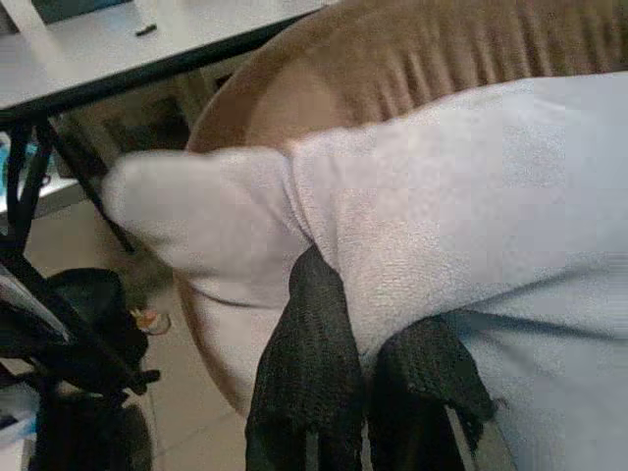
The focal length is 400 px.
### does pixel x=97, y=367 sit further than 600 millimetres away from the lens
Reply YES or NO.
YES

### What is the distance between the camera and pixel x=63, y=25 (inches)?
I'd estimate 32.6 inches.

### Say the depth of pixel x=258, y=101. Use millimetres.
I'd estimate 455 millimetres.

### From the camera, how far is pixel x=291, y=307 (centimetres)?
Depth: 6.9 centimetres.

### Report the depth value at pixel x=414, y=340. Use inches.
Somewhere near 2.5 inches.

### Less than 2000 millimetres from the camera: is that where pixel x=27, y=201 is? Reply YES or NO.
YES

